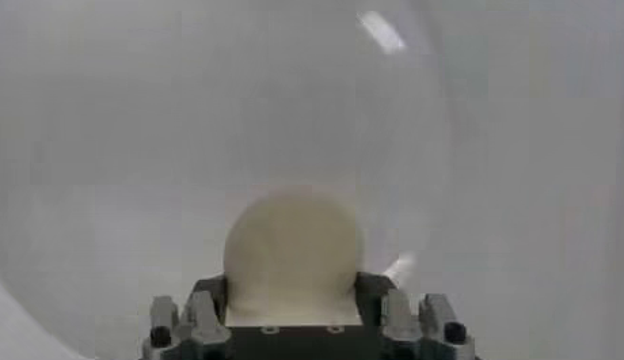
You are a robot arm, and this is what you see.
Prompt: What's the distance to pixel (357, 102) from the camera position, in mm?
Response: approx. 320 millimetres

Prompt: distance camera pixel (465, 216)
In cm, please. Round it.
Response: approx. 37 centimetres

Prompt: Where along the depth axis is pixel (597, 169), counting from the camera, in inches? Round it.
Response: approx. 16 inches

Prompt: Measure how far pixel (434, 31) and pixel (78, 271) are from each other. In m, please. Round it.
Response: approx. 0.30 metres

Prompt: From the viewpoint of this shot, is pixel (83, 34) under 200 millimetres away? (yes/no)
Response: no

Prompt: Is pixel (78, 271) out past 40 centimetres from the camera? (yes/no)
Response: no

